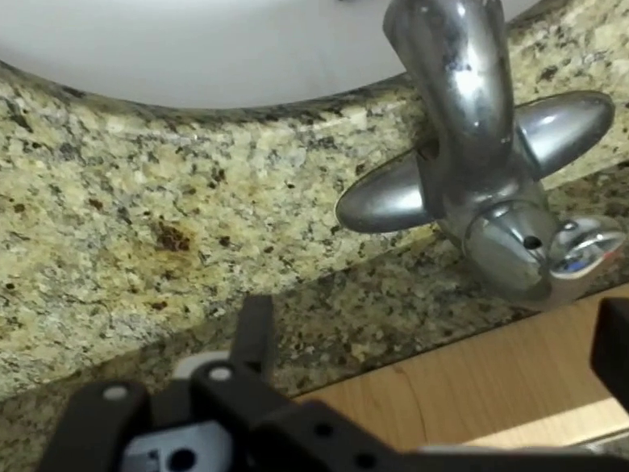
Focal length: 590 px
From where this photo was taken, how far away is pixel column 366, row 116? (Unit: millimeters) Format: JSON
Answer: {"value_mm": 311}
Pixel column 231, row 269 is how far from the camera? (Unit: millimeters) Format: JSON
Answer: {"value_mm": 376}
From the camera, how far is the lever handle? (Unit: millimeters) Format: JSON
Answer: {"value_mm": 256}
